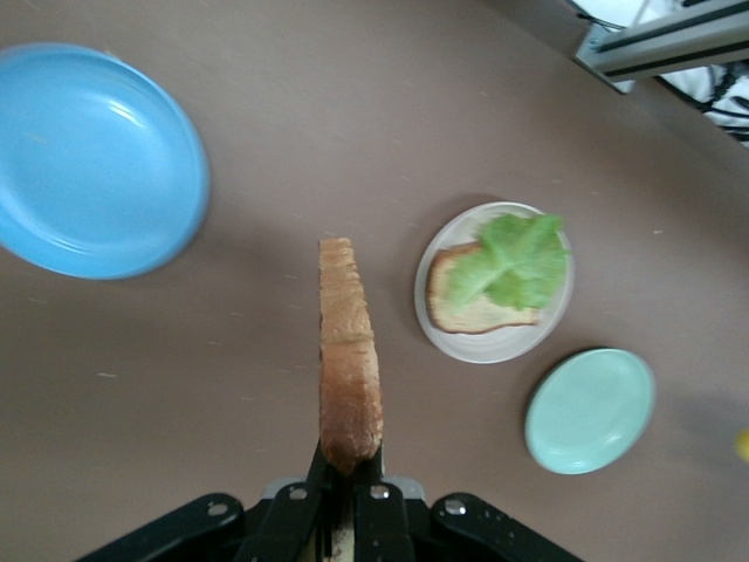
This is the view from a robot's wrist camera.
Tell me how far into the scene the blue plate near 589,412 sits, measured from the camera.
~65.0 centimetres
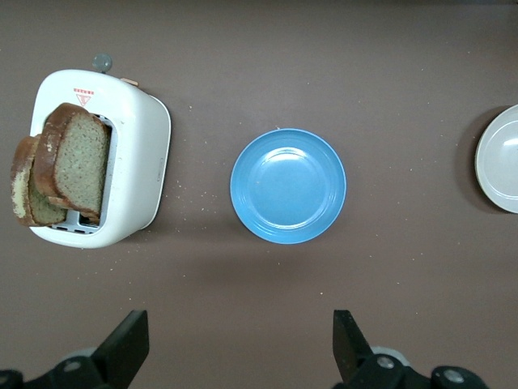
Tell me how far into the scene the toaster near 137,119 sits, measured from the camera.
~39.1 centimetres
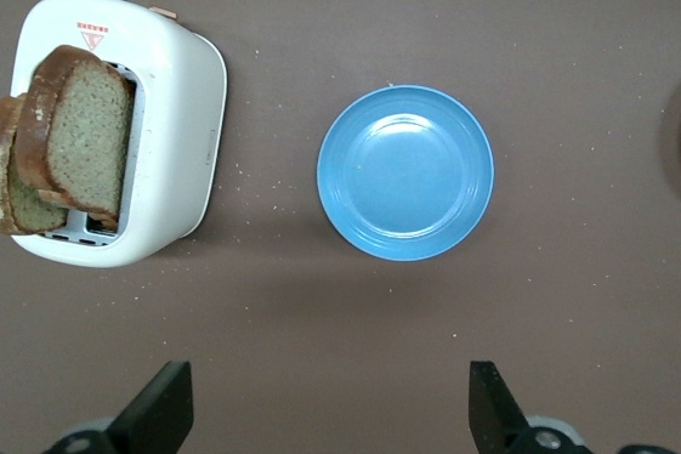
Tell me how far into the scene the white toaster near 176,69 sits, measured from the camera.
~38.1 centimetres
